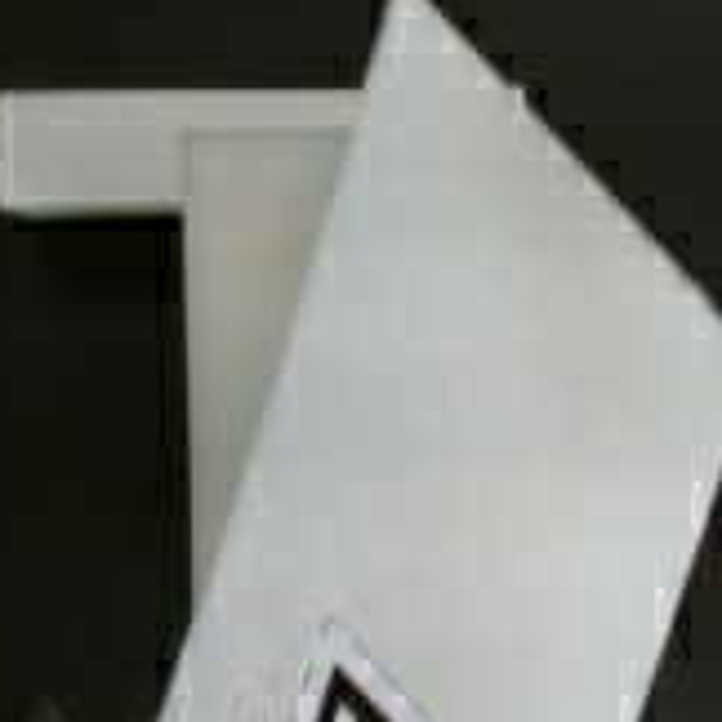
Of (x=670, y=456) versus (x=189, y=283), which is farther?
(x=189, y=283)

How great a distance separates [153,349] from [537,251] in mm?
190

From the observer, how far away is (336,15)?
26.1cm

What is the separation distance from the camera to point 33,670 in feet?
0.84

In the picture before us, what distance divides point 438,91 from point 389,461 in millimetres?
29

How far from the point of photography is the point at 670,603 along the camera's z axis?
0.10 metres

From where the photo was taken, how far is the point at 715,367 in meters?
0.10

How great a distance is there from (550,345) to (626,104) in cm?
19.9

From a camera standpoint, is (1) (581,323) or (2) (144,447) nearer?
(1) (581,323)

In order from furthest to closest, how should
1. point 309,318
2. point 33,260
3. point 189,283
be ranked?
point 33,260 → point 189,283 → point 309,318

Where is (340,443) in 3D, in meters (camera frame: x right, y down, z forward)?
(-0.003, 0.006, 0.095)

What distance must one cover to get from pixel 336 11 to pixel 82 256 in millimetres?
104

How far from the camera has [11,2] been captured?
0.821 ft

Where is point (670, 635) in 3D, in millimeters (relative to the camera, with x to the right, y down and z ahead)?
(125, 62, 279)

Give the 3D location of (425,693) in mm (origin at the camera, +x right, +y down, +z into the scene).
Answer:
(9, 26, 96)

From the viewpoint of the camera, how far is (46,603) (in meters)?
0.26

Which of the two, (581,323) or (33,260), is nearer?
(581,323)

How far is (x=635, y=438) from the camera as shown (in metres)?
0.10

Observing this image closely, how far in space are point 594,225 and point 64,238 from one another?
209 mm

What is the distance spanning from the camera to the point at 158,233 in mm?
257

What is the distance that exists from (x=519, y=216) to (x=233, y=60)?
18.2 cm

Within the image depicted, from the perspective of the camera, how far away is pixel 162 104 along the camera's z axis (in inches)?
8.87

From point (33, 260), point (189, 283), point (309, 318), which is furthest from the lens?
point (33, 260)
